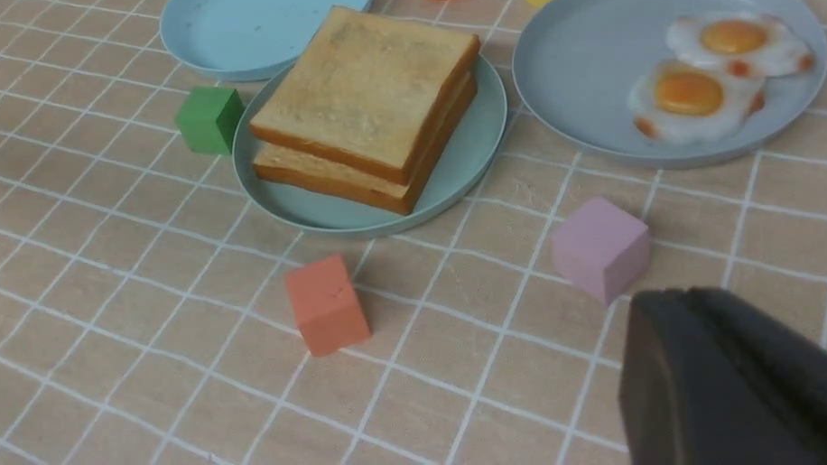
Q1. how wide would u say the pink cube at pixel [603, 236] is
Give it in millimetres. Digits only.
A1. 47

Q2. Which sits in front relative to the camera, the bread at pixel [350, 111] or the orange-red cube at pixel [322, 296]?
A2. orange-red cube

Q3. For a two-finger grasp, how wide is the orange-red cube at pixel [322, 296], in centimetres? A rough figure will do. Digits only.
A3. 3

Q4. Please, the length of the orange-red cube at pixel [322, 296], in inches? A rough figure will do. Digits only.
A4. 2

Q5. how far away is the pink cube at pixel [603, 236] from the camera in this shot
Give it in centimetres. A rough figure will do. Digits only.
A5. 42

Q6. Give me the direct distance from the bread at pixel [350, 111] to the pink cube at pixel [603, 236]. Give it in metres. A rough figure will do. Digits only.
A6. 0.18

